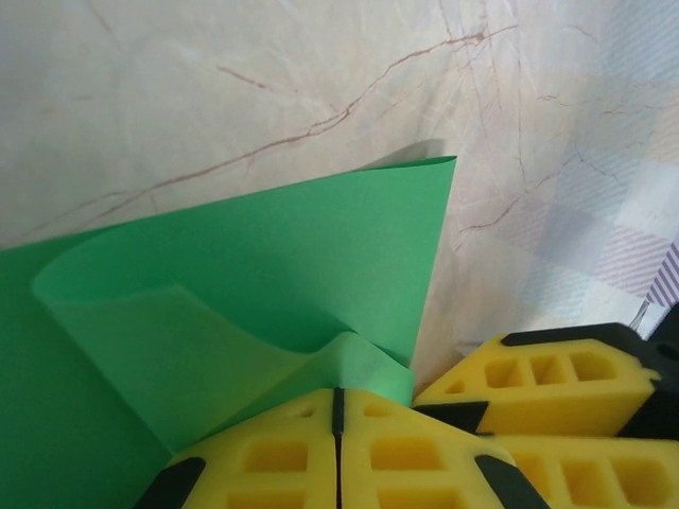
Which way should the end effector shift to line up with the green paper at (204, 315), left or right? Left, no doubt.
